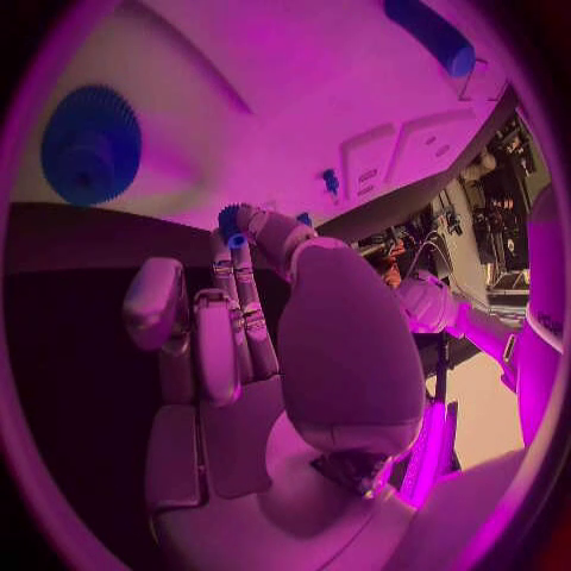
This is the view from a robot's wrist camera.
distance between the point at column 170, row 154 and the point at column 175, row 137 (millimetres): 11
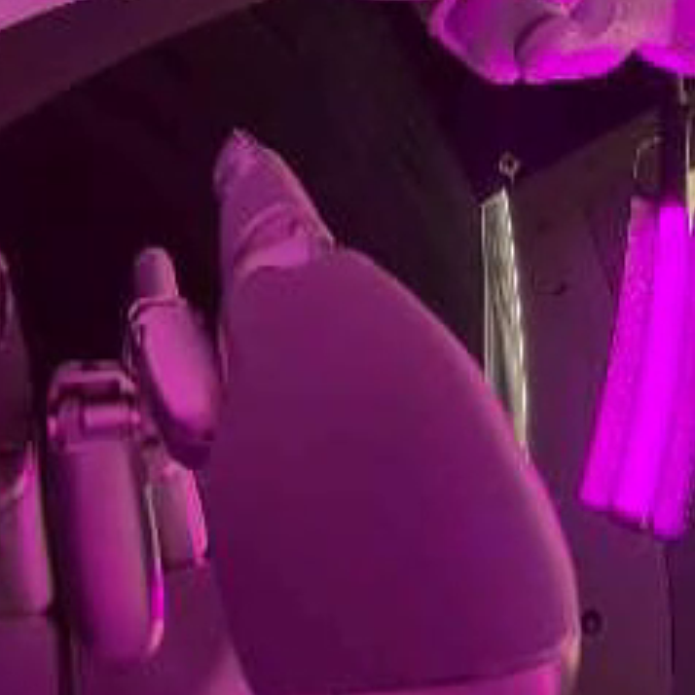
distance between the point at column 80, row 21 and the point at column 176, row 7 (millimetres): 178
